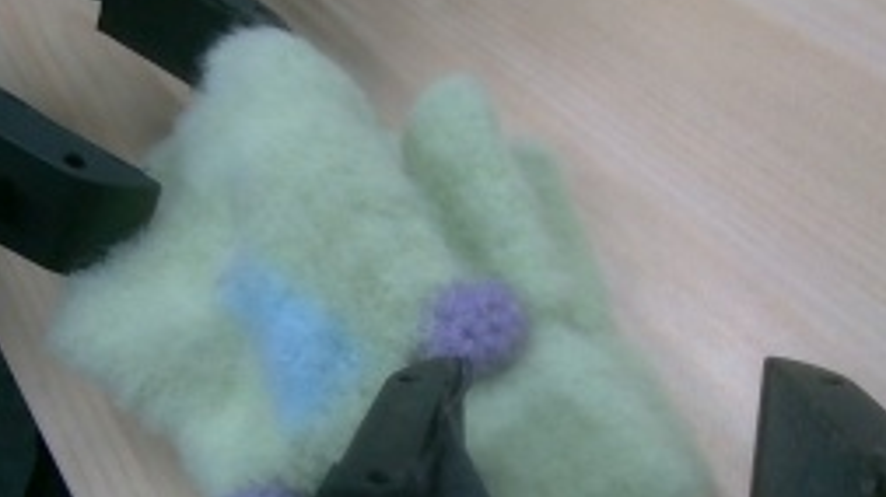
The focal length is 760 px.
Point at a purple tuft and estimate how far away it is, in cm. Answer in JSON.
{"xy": [478, 320], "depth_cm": 10.1}
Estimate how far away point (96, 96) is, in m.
0.227
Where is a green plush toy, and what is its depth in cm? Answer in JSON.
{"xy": [344, 253], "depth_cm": 10.8}
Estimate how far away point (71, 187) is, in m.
0.101
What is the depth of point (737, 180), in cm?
16.1
